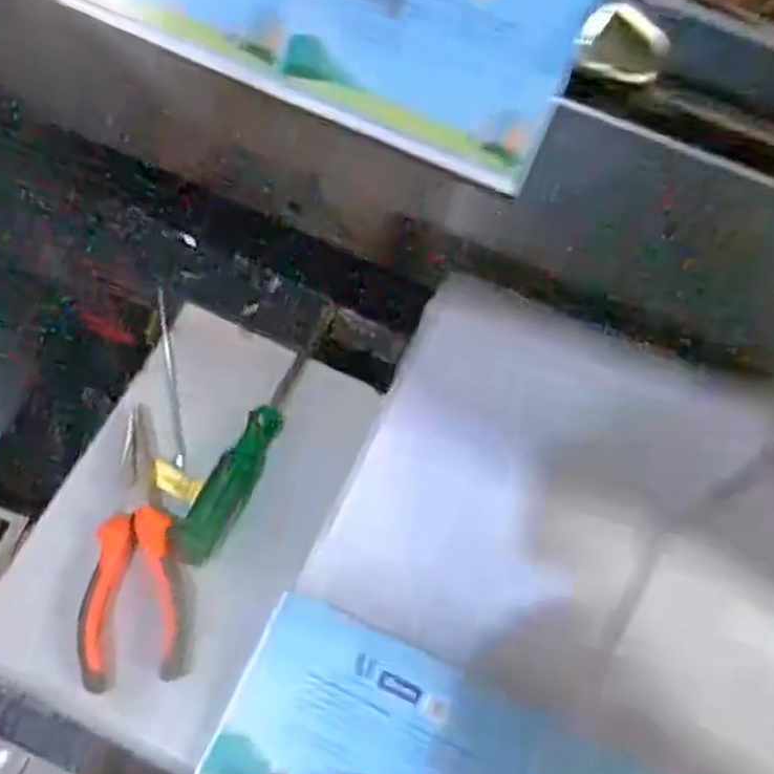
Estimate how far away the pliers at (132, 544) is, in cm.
43.3
